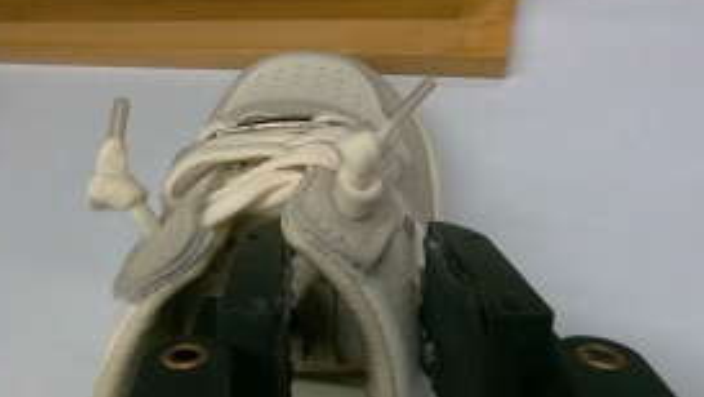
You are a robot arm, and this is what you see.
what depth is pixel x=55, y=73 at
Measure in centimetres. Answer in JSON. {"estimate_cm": 25.5}
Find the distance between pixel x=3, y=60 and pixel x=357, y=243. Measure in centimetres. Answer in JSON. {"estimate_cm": 25.9}
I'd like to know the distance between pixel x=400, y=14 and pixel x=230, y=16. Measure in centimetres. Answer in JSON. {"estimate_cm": 7.6}
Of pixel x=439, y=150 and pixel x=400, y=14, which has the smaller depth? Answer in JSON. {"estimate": "pixel x=439, y=150"}
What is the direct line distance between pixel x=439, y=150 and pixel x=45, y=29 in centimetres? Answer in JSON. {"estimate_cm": 20.4}
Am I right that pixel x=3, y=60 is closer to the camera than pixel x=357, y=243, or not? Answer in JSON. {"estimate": false}
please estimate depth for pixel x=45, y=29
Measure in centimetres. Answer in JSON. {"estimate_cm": 26.4}
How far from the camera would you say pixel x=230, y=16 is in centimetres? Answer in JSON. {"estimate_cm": 24.7}
